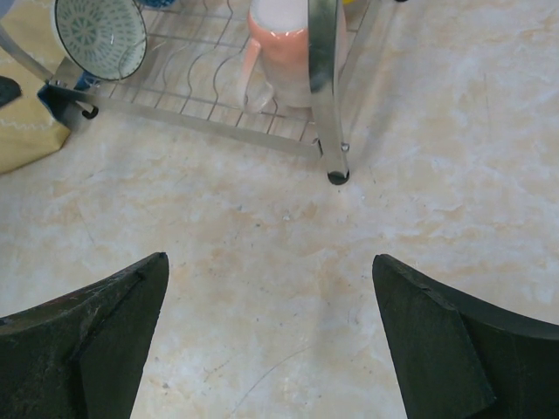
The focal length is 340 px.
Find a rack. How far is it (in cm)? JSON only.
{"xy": [183, 83], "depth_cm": 47.3}
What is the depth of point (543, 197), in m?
0.314
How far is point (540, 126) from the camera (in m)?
0.336
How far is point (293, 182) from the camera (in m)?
0.383
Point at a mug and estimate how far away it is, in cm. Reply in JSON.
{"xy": [278, 22], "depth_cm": 27.7}
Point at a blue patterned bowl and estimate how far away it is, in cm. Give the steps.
Pixel: (101, 32)
Opposite edges: (59, 40), (146, 40)
Apparent size = 146 - 59 = 87 px
Actual size ≈ 10.9 cm
Distance = focal length · actual size / apparent size = 340 · 10.9 / 87 = 42.6 cm
